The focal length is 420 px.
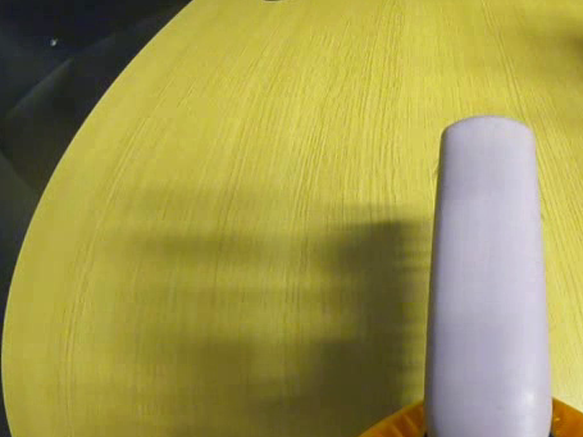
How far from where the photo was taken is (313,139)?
1.023 ft

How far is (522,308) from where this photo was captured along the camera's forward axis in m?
0.10

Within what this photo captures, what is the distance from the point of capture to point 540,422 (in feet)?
0.27

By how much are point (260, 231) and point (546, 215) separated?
195 millimetres

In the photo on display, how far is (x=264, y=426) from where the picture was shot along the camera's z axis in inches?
7.99

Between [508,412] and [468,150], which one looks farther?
[468,150]

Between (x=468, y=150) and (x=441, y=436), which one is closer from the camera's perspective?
(x=441, y=436)

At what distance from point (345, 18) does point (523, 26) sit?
0.704 ft

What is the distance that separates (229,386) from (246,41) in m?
0.38

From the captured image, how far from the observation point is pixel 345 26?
413mm

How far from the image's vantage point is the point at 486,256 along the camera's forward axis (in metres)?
0.11

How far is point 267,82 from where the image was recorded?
14.45 inches

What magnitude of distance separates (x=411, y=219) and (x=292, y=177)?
3.63 inches

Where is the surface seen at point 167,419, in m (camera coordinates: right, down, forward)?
(-0.091, 0.129, 0.217)

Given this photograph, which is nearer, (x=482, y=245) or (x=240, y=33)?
(x=482, y=245)

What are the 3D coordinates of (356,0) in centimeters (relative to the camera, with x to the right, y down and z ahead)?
(5.2, -30.9, 45.3)

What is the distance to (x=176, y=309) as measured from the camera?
0.841 feet

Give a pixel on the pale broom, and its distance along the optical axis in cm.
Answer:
(488, 287), 10.2 cm

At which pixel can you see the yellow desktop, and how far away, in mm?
[241, 262], 264 mm
